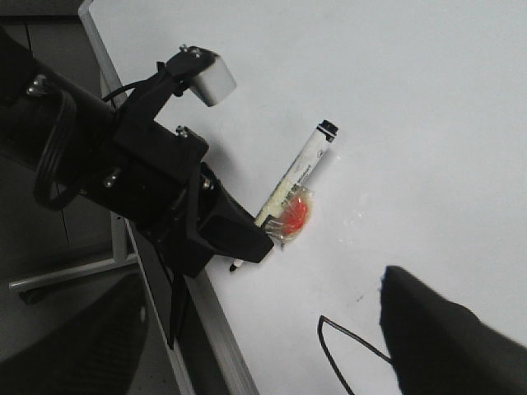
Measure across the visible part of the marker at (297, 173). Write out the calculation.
Physical size ≈ 9.2 cm
Opposite edges: (262, 226), (331, 123)
Size in the image = √((331 − 262)² + (226 − 123)²) = 124 px
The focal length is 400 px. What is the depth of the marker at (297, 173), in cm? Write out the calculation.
Depth = focal length × physical size ÷ size in the image = 400 × 9.2 ÷ 124 = 29.7 cm
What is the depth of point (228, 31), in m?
0.440
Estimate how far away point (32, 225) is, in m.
1.063
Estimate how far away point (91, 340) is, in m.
0.078
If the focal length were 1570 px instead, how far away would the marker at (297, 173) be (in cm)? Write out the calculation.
Depth = focal length × physical size ÷ size in the image = 1570 × 9.2 ÷ 124 = 116.5 cm
